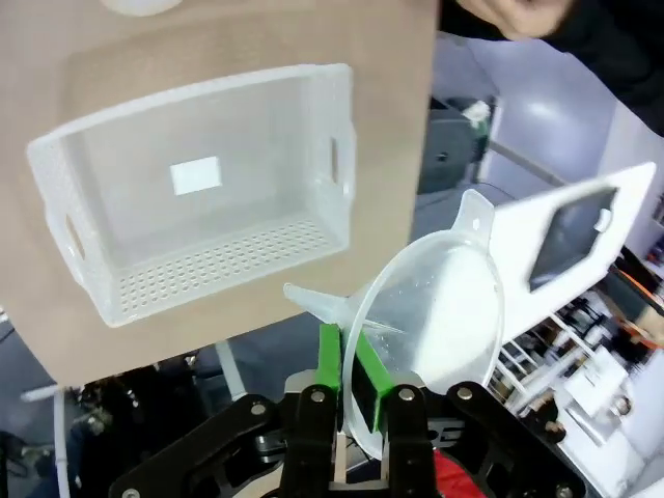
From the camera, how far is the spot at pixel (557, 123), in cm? 209.3 centimetres
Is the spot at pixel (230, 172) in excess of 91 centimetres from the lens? no
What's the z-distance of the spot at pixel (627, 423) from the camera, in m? 3.660 metres
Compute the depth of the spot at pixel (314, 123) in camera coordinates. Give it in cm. 40.3 centimetres
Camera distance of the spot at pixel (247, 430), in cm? 8.9 centimetres
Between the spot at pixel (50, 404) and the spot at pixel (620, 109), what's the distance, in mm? 4616 millimetres
